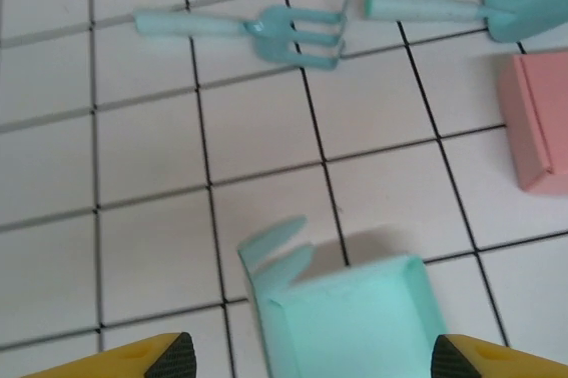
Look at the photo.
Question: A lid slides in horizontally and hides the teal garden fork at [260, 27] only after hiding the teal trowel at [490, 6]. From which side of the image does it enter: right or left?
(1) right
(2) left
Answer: 1

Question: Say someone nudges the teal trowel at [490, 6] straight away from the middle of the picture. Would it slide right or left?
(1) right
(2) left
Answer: 1

